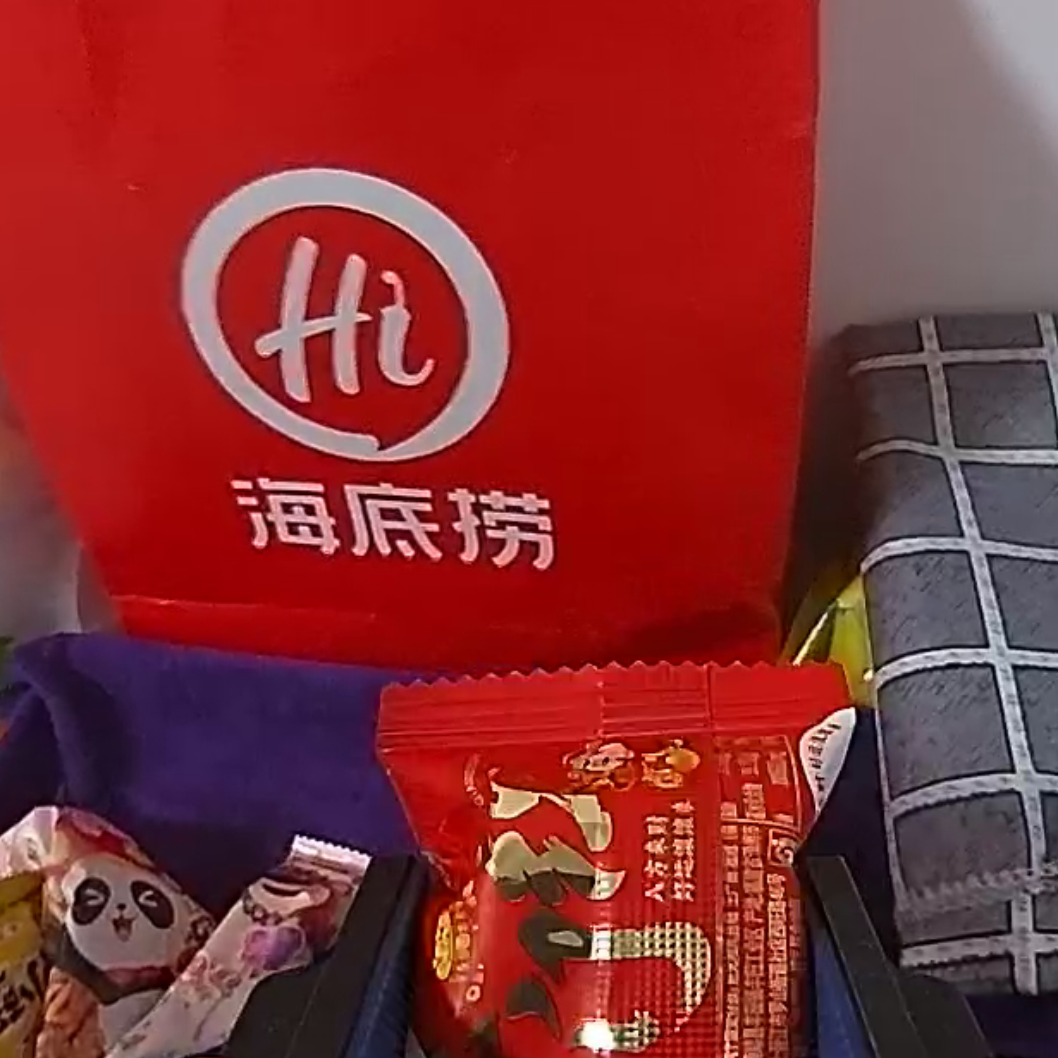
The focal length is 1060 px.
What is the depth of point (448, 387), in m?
0.252
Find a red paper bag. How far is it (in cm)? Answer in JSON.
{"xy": [381, 176], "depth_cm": 21.4}
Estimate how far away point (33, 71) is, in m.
0.195
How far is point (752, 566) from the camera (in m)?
0.290
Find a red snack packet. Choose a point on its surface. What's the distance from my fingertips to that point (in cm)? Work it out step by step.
Where the fingertips would meet: at (619, 905), depth ≈ 12.9 cm
Red snack packet: at (609, 991), depth ≈ 9.5 cm
Ahead = object depth - fingertip depth = 9.5 - 12.9 = -3.4 cm
Right of the fingertips ≈ -0.1 cm
Down from the fingertips ≈ -0.1 cm
Straight-line distance = sqrt(ahead^2 + right^2 + down^2) = sqrt((-3.4)^2 + (-0.1)^2 + (-0.1)^2) = 3.4 cm
